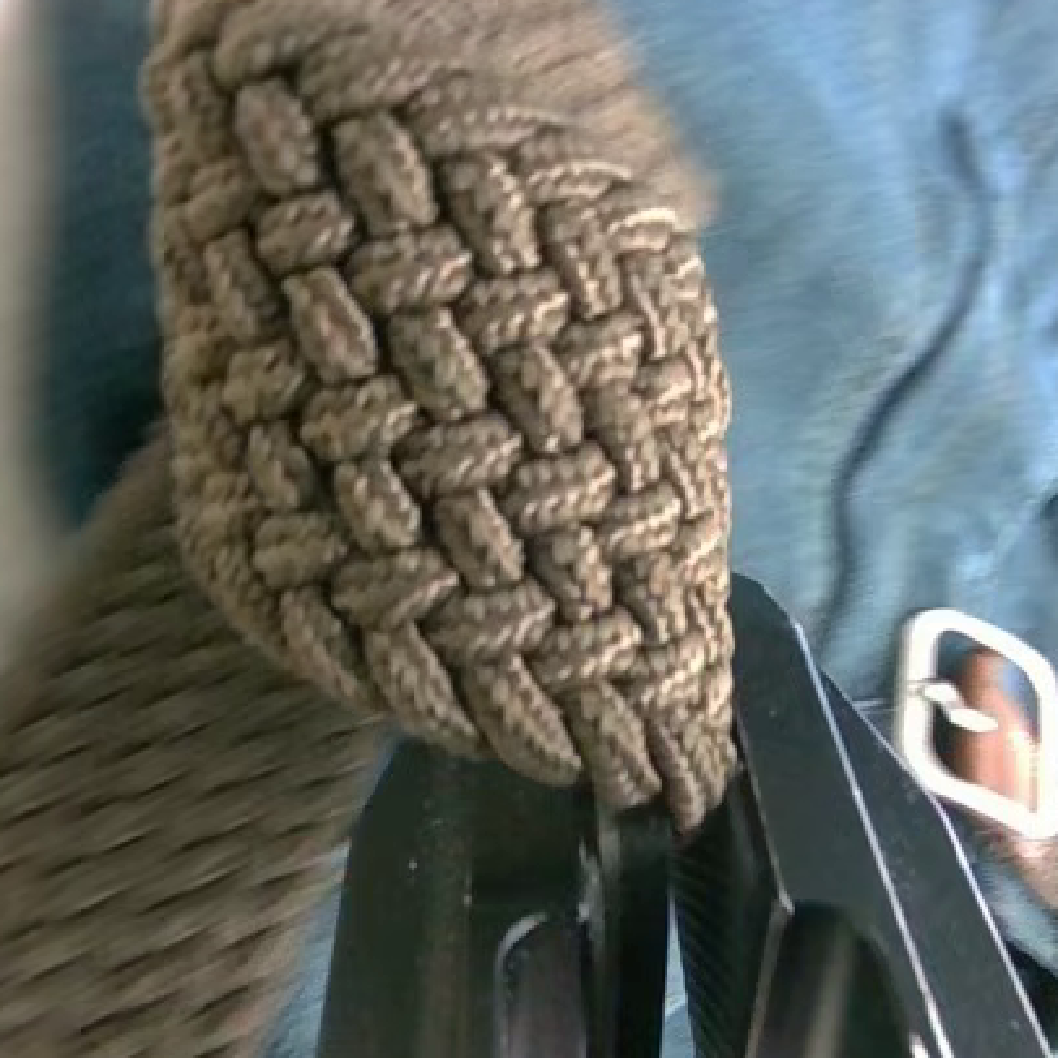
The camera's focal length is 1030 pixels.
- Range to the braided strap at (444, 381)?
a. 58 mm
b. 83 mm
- a
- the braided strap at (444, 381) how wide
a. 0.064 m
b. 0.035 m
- b
